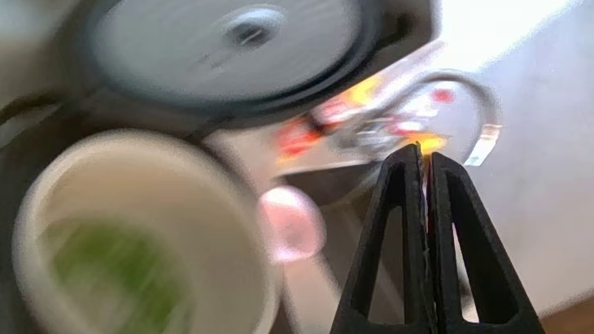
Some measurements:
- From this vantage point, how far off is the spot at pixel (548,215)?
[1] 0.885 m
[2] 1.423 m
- [1]
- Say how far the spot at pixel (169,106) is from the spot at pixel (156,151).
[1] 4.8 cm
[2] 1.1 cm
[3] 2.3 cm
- [1]
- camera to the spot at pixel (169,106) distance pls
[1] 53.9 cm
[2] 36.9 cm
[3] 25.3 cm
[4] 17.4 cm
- [1]
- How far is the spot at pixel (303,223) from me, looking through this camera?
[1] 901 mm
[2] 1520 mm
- [1]
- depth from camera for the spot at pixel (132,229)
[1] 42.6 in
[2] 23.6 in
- [2]
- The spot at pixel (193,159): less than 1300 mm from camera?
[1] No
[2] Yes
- [2]
